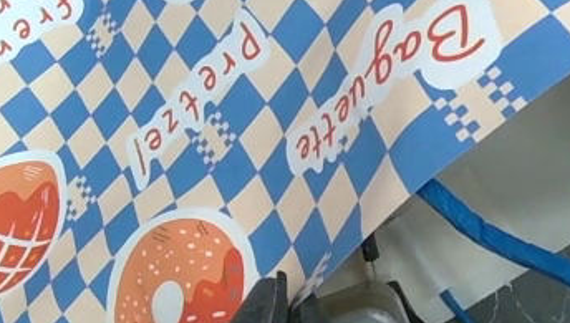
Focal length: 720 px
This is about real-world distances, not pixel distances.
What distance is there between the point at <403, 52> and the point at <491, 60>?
2 centimetres
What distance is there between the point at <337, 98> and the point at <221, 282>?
5 centimetres
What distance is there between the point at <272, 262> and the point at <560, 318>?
21 centimetres
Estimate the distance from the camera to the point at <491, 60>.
13 centimetres
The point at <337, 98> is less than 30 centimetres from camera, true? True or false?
true
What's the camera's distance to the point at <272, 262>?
16 centimetres
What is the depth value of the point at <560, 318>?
31 centimetres
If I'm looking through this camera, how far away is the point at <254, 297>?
13 centimetres
